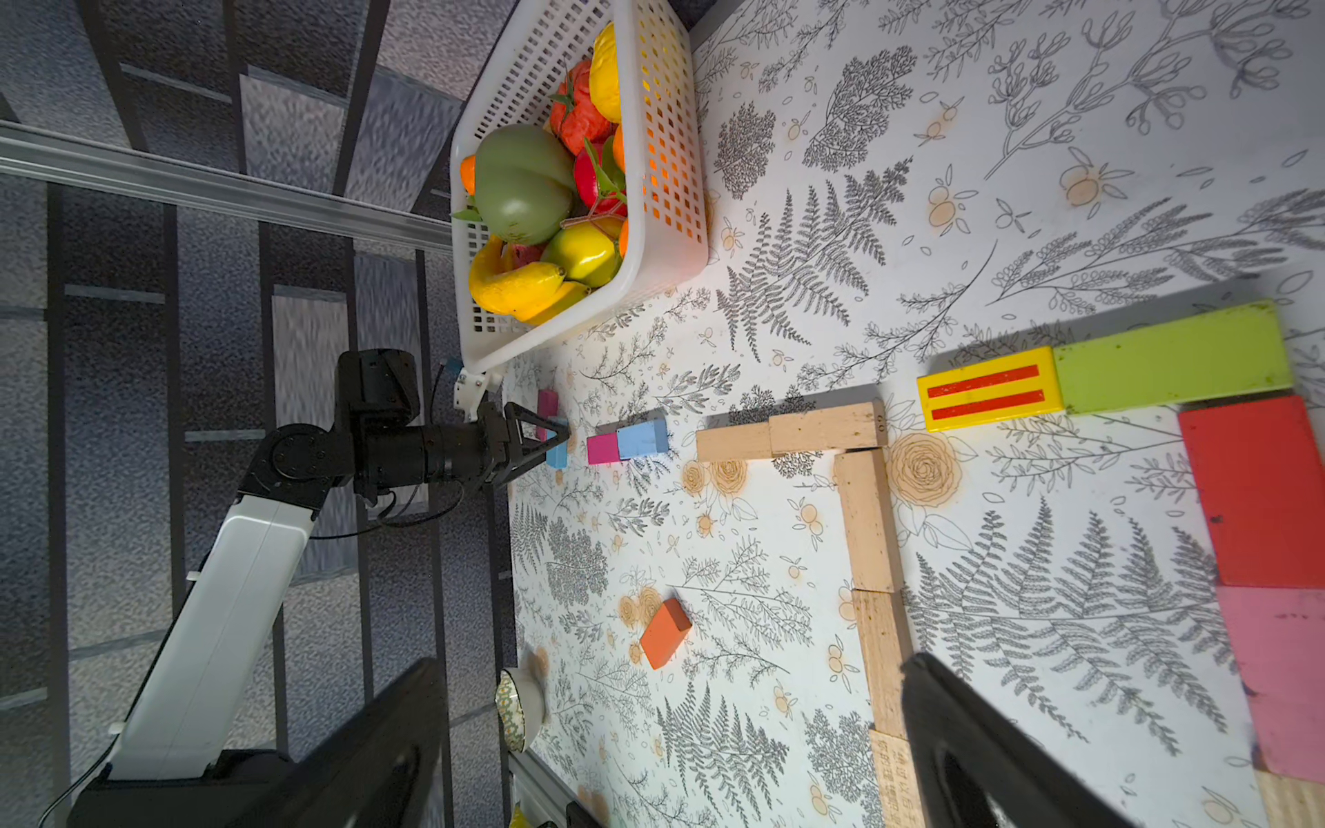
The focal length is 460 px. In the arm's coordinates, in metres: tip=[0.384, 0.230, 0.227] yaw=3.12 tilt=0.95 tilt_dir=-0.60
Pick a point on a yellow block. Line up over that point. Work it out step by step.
Yellow block: at (1009, 386)
Going straight down, the gripper lands at: (997, 528)
Error right in the picture ≈ 0.009 m
Error up in the picture ≈ 0.065 m
Picture right, in the arm's axes = (cos(yaw), sin(yaw)) = (cos(3.12), sin(3.12)) = (-1.000, 0.022)
Picture up, in the arm's axes = (-sin(yaw), cos(yaw)) = (-0.022, -1.000)
Move = error right × picture right + error up × picture up = 0.009 × (-1.000, 0.022) + 0.065 × (-0.022, -1.000) = (-0.010, -0.065) m
Target = tip + move = (0.384, 0.230) + (-0.010, -0.065) = (0.374, 0.165) m
Length of the move = √((-0.010)² + (-0.065)²) = 0.066 m
Lined up already (within 0.02 m)? 0.066 ≥ 0.02, so no
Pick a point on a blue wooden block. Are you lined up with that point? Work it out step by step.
Blue wooden block: at (642, 441)
Going straight down, the gripper lands at: (997, 528)
Error right in the picture ≈ -0.277 m
Error up in the picture ≈ 0.030 m
Picture right, in the arm's axes = (cos(yaw), sin(yaw)) = (cos(3.12), sin(3.12)) = (-1.000, 0.022)
Picture up, in the arm's axes = (-sin(yaw), cos(yaw)) = (-0.022, -1.000)
Move = error right × picture right + error up × picture up = -0.277 × (-1.000, 0.022) + 0.030 × (-0.022, -1.000) = (0.276, -0.036) m
Target = tip + move = (0.384, 0.230) + (0.276, -0.036) = (0.660, 0.194) m
Length of the move = √(0.276² + (-0.036)²) = 0.278 m
Lined up (within 0.02 m)? 0.278 ≥ 0.02, so no
